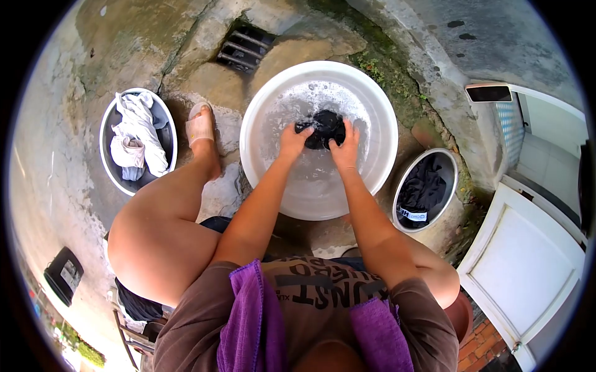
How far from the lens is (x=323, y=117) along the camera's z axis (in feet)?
1.552

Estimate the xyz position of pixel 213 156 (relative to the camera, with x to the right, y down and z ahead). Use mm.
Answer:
(-264, -93, 520)

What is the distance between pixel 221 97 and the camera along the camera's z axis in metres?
0.520

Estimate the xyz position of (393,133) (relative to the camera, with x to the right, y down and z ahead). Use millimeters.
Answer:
(237, -142, 447)

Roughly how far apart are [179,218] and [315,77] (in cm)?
43.1

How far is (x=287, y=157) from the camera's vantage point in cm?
42.0

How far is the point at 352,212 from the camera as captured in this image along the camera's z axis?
1.409 ft

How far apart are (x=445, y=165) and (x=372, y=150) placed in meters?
0.426

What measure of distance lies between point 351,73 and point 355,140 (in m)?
0.186

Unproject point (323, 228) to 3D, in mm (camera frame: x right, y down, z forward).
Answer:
(84, 163, 756)

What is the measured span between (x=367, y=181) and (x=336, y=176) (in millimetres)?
98

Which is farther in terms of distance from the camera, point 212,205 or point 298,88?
point 212,205

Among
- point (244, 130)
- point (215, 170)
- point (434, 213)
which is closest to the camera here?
point (244, 130)

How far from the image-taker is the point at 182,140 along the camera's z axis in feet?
1.755

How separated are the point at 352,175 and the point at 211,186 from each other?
458mm

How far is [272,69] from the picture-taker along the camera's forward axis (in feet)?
1.695

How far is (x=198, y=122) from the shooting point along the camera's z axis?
1.620 ft

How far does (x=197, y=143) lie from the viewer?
49.6 centimetres

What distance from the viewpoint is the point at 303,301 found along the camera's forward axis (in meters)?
0.198

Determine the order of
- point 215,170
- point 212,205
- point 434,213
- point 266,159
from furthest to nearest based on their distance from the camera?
point 434,213, point 212,205, point 215,170, point 266,159

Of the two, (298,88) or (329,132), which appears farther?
(329,132)

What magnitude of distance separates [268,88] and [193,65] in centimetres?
37.3

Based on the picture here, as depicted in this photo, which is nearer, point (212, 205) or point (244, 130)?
point (244, 130)
